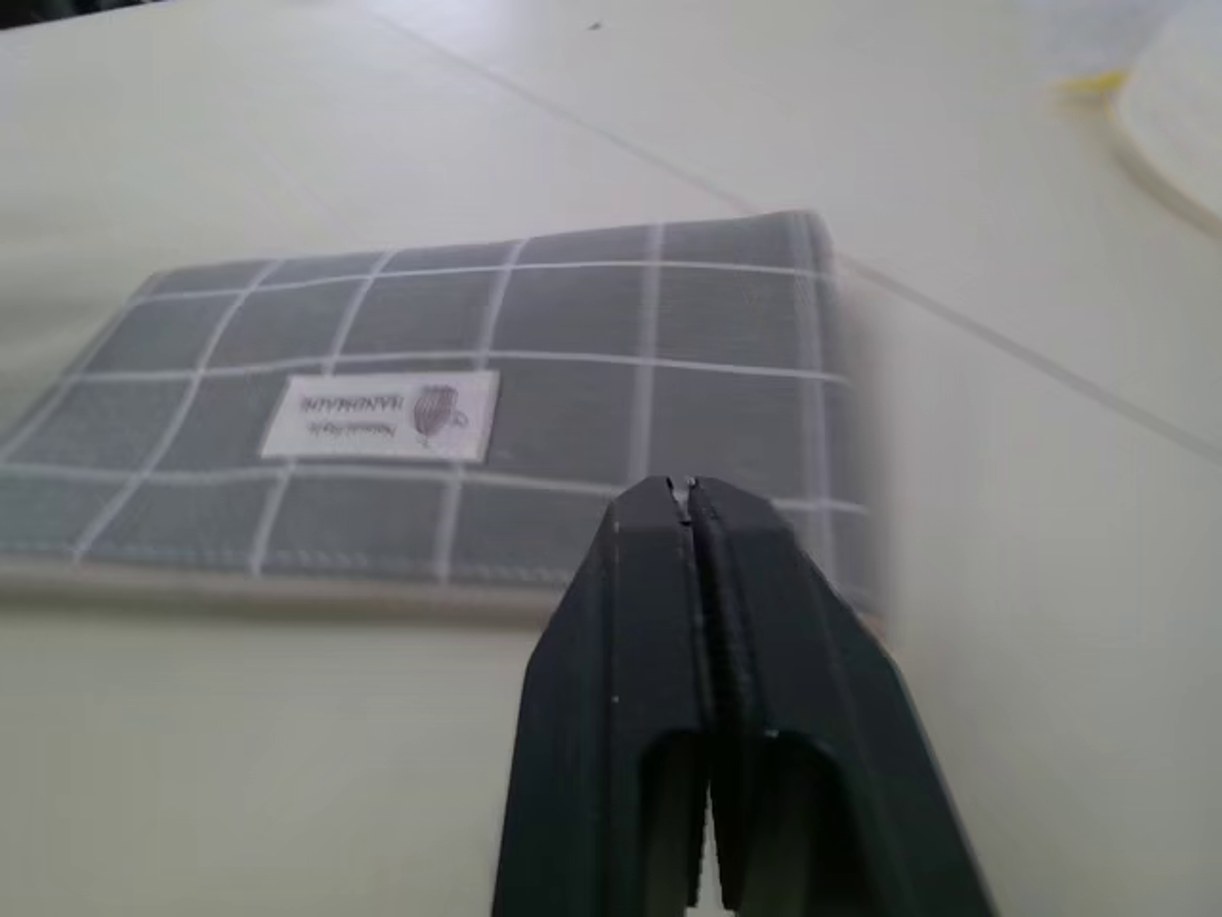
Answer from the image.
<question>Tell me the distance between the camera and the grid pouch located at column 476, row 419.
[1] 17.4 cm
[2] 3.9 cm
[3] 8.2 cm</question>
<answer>1</answer>
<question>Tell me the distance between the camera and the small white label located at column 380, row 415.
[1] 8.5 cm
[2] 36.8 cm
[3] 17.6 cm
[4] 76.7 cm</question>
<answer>3</answer>
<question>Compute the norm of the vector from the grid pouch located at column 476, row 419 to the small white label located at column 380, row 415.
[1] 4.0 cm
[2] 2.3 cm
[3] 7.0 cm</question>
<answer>2</answer>
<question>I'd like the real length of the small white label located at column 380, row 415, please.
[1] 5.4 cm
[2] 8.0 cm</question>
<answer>1</answer>
